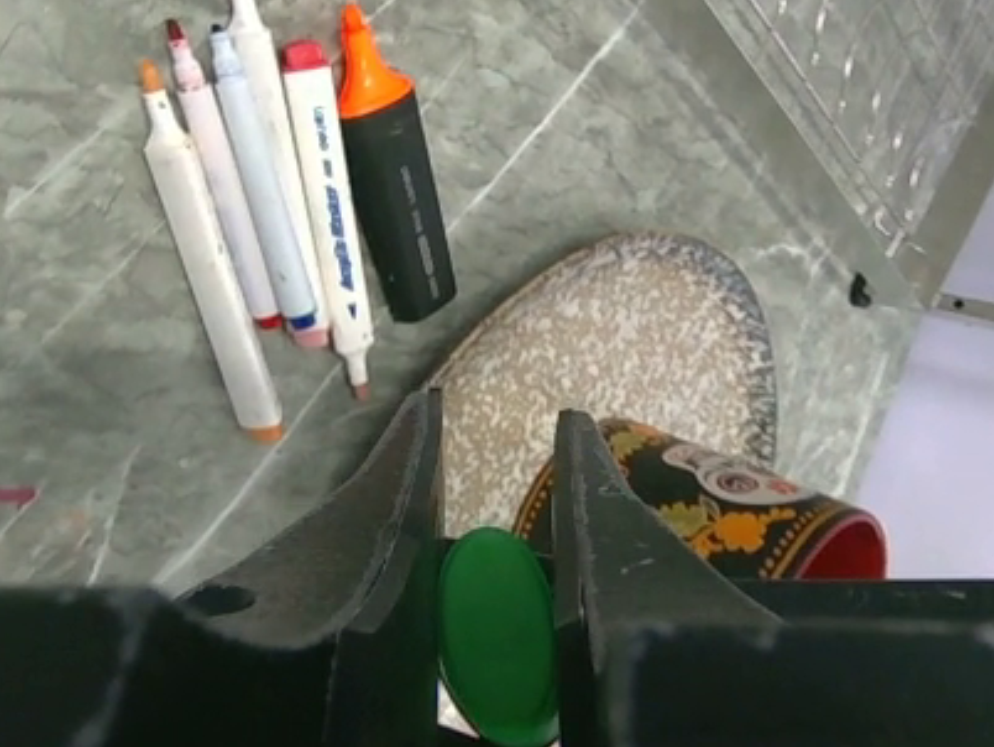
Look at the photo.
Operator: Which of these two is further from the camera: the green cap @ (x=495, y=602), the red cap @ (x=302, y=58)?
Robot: The red cap.
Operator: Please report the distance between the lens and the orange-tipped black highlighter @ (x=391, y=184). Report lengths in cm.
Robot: 28.9 cm.
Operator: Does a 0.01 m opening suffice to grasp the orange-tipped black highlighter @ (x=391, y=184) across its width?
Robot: No.
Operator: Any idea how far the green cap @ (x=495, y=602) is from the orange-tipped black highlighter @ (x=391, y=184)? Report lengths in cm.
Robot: 19.0 cm.
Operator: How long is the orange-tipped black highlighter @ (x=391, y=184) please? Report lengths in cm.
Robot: 9.8 cm.
